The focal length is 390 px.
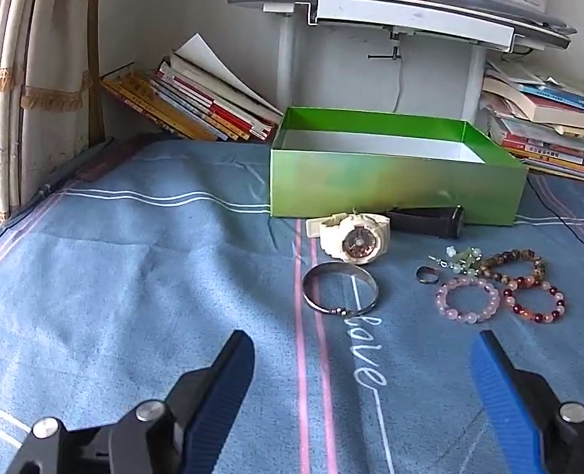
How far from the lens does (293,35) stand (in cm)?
58.8

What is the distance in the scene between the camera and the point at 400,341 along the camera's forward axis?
24.8 cm

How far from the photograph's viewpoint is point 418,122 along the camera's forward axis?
52.9 centimetres

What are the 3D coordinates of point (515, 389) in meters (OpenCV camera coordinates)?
(0.052, 0.037, 0.076)

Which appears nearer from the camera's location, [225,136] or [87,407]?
[87,407]

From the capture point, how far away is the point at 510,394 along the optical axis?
0.076 meters

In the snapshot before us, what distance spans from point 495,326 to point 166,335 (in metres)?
0.238

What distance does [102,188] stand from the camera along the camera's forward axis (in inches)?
17.99

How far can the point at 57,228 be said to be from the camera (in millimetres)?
375

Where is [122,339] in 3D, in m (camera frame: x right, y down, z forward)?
(-0.121, 0.070, 0.246)

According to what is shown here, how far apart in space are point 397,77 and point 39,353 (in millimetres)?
708

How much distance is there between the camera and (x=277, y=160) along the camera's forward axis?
0.365m

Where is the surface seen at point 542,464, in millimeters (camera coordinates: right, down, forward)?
(47, 46, 54)

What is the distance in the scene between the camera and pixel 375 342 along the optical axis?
24.8 centimetres

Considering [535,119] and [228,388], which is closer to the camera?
[228,388]

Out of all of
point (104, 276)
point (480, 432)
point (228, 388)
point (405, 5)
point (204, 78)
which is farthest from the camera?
point (204, 78)

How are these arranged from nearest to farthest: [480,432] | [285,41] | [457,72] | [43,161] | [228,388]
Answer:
[228,388], [480,432], [43,161], [285,41], [457,72]

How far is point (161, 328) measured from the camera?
25.9 centimetres

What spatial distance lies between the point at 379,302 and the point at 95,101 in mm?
518

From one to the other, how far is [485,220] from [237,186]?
0.292 metres

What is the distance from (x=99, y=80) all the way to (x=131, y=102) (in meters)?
0.068

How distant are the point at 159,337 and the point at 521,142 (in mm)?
570

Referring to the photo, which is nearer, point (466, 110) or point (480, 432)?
point (480, 432)
